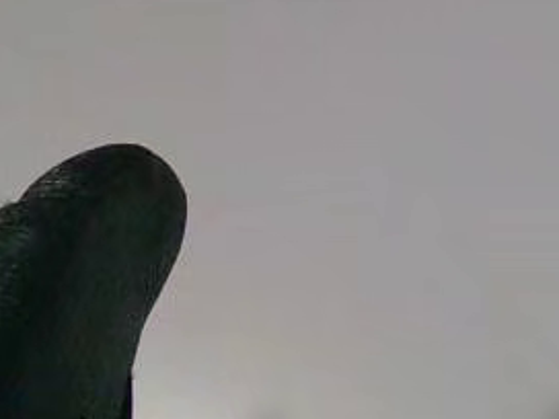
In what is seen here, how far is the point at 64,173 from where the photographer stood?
91 millimetres

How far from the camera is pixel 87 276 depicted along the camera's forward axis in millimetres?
77

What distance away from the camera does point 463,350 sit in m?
0.236

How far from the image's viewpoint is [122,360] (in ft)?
0.293

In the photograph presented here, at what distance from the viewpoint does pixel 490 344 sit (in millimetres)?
233

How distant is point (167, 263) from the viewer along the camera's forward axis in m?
0.105

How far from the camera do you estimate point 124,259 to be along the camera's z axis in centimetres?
8.7

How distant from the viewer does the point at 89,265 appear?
7.7 centimetres

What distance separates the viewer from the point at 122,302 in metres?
0.087

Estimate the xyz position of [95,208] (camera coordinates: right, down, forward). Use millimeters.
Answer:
(-17, 0, 82)
